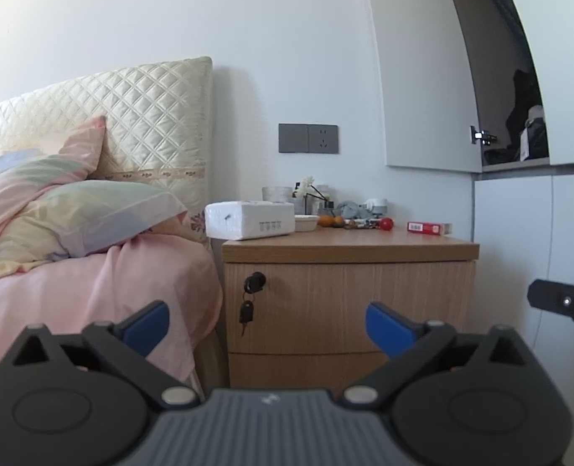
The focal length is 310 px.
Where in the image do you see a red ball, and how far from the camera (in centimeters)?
(386,225), 65.3 centimeters

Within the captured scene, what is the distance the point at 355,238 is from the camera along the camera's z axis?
0.500 metres

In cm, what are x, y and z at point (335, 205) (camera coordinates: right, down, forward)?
(13.7, -7.8, 86.9)

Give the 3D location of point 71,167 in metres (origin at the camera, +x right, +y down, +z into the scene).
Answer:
(-0.444, -0.136, 0.516)

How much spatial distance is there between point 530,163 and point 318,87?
63.8 centimetres

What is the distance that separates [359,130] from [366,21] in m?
0.391

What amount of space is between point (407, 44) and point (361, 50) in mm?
161

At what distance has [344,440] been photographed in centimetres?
4.6

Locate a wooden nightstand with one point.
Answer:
[350, 247]

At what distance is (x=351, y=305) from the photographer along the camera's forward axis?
43.2 cm

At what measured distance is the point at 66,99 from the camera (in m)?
0.686

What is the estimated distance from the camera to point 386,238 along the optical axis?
0.519 metres

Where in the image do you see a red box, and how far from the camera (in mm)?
(429, 228), 571 mm

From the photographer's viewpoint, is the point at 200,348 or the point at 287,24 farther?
the point at 287,24

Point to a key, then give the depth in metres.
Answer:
[246, 312], 0.408 metres

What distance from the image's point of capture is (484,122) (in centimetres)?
83.1

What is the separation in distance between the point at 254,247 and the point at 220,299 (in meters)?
0.254

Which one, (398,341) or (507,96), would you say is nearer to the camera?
(398,341)

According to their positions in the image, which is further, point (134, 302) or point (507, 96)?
point (507, 96)

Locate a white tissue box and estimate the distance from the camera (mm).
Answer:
[250,220], 466 mm

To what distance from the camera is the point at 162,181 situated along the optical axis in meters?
0.700

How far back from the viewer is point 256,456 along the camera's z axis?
42 mm
